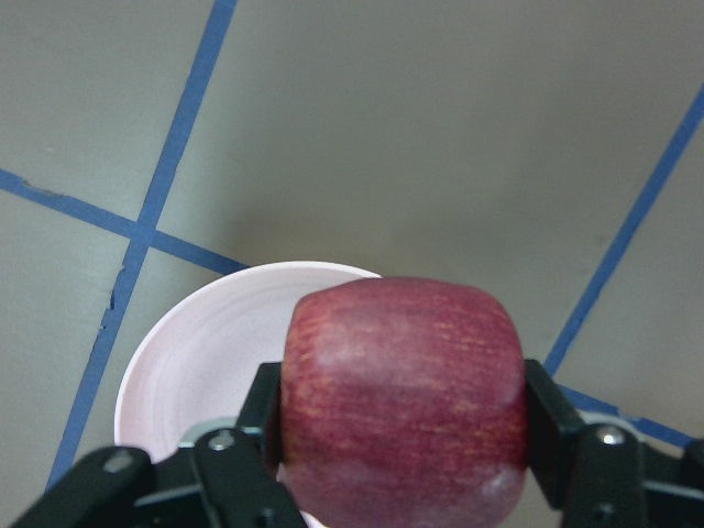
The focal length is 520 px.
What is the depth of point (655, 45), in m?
0.262
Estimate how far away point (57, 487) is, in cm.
9.4
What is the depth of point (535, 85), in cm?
26.3
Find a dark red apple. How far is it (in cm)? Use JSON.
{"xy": [404, 426], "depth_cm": 12.2}
